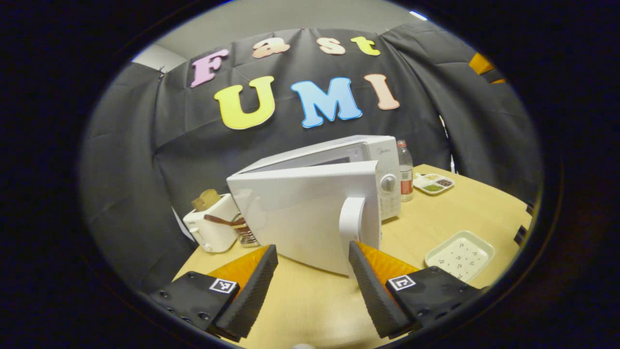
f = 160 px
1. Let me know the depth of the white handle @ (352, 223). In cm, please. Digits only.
16.0
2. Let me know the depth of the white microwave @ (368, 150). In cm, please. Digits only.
35.1
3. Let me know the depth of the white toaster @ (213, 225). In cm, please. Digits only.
42.4
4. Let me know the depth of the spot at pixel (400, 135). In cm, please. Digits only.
86.7
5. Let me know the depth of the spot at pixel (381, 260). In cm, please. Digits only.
9.8
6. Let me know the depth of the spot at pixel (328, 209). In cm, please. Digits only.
20.8
